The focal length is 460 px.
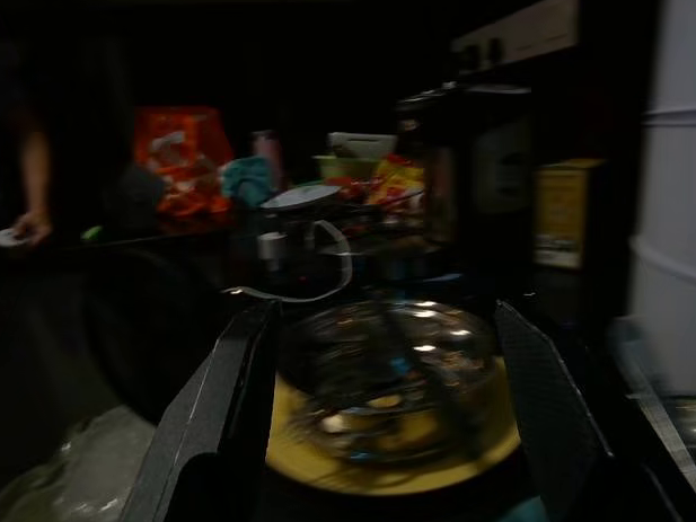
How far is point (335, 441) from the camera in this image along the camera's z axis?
29.6cm

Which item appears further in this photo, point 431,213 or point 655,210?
point 431,213

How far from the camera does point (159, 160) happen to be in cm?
121.8

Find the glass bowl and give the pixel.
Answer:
[386,377]

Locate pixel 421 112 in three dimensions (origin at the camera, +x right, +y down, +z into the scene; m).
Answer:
(0.095, -0.192, 0.586)

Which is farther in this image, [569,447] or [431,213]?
[431,213]

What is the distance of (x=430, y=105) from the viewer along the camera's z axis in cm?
58.2

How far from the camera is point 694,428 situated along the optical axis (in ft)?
0.70

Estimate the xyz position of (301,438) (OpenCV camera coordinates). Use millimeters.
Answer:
(-31, 120, 315)

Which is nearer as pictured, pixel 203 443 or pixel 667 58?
pixel 203 443

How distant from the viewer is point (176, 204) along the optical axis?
4.037ft

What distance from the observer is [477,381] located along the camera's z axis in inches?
11.84

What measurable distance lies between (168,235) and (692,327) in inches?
39.96

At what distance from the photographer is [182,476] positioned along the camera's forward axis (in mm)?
62

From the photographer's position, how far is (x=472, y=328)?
372 mm

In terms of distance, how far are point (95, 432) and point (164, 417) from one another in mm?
1146

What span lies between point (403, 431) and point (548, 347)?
0.22 m

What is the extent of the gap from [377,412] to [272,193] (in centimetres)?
110.8
